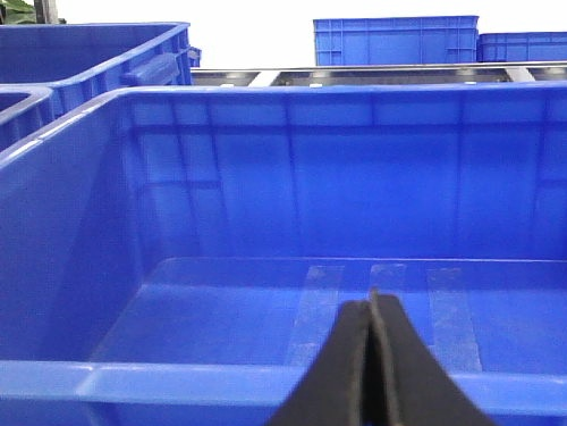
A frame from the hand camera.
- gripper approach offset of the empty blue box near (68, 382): 0.039 metres
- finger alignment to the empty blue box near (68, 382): Left 0.091 metres, down 0.043 metres
